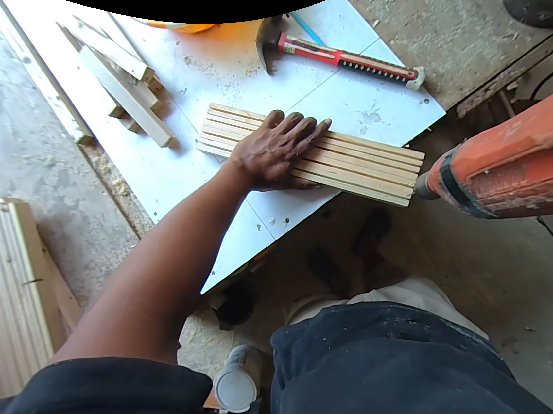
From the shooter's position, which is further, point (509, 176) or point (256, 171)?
point (256, 171)

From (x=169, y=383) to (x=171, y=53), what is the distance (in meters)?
0.505

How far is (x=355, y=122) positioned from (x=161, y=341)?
393 mm

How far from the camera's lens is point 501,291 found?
1183mm

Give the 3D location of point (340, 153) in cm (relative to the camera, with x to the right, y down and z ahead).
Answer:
(9.8, -8.2, 38.8)

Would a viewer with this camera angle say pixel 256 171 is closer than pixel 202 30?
Yes

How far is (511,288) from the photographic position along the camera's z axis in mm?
1174

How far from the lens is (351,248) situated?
48.75 inches

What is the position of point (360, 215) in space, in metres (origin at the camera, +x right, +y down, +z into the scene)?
(0.408, 0.040, 1.234)

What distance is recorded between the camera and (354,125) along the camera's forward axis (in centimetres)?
41.3

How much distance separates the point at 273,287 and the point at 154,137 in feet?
3.150

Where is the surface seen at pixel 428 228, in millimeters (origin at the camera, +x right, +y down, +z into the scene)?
(709, 101, 1190)

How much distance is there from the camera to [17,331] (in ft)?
1.362

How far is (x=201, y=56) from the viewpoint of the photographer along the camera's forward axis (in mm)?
447

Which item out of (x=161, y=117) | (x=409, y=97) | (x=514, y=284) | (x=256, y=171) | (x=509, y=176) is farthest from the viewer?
(x=514, y=284)

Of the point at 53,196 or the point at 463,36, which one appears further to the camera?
the point at 53,196

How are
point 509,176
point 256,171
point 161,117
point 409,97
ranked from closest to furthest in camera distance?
point 509,176, point 256,171, point 409,97, point 161,117

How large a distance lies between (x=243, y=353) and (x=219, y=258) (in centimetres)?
103.4

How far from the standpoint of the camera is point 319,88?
16.64 inches

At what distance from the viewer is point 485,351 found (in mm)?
388

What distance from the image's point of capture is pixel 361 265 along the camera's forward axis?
38.37 inches

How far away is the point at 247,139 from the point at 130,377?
0.319m

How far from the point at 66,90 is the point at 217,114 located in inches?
12.41
